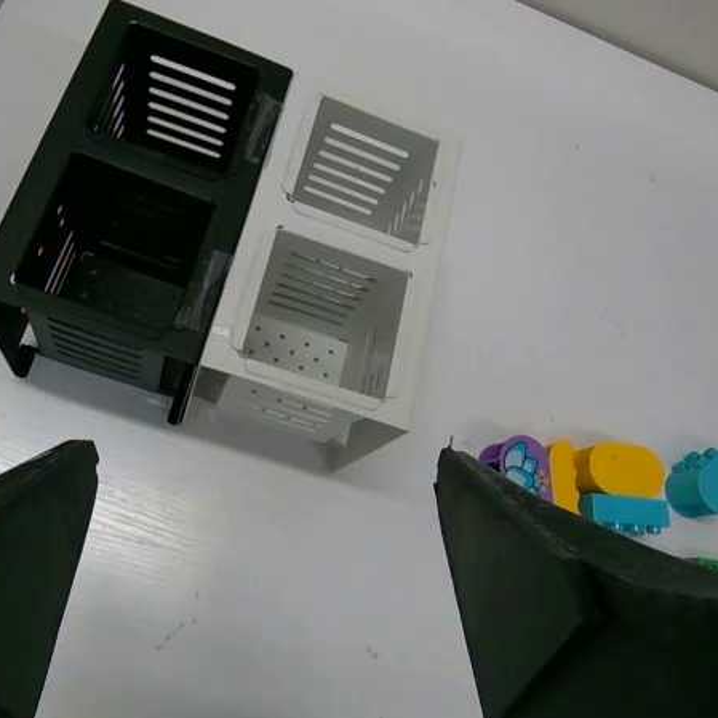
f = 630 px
Is the black container seen at (107, 256) within 20 in of the gripper's fingertips, taking the shortest straight path? True or false?
=> true
Are the fingertips left or right of the white container seen at (314, 344) from this viewpoint?
=> left
Would moving the gripper ahead by 10 in carry its fingertips past the white container seen at (314, 344)? True or false?
=> true
